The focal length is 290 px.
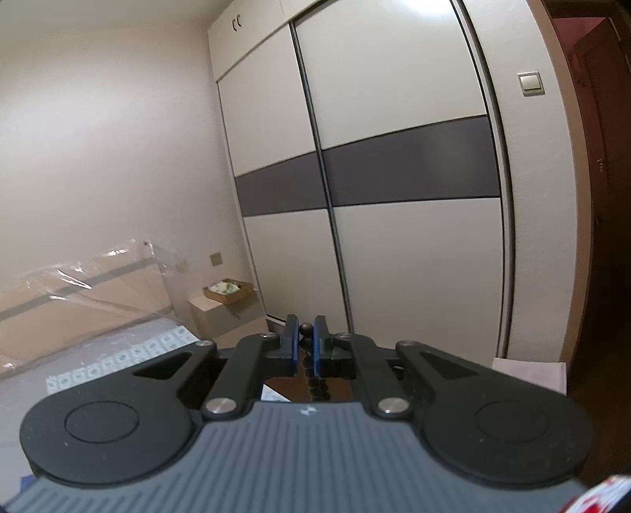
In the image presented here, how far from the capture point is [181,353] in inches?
3.28

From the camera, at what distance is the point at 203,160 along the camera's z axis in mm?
1927

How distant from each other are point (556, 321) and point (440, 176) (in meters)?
0.753

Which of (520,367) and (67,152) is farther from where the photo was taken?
(67,152)

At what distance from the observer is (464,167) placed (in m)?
0.952

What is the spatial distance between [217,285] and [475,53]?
1897 mm

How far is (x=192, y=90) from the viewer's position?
1.810 m

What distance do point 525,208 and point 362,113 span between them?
0.791 meters

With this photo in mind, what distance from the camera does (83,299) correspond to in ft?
4.396

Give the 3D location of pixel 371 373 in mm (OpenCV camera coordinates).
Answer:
(17, 34, 75)

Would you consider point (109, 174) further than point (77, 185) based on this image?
Yes

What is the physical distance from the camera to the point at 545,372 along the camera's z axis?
0.741 meters

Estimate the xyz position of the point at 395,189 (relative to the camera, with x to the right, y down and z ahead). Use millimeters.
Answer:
(375, -258, 1206)

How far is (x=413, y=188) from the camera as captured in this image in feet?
3.745

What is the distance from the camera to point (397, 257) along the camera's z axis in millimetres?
1302

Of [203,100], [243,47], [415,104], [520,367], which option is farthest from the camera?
[203,100]

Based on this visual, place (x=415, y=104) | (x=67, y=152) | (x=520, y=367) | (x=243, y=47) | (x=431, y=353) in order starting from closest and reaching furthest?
(x=431, y=353), (x=520, y=367), (x=415, y=104), (x=67, y=152), (x=243, y=47)

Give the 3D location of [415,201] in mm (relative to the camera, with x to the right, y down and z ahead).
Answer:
(443, -198, 1157)

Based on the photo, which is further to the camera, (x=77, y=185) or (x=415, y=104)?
(x=77, y=185)

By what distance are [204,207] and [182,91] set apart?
34.78 inches

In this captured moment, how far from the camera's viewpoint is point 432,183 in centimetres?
107.3

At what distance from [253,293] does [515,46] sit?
188.3 cm

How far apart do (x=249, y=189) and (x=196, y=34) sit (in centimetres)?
138.8
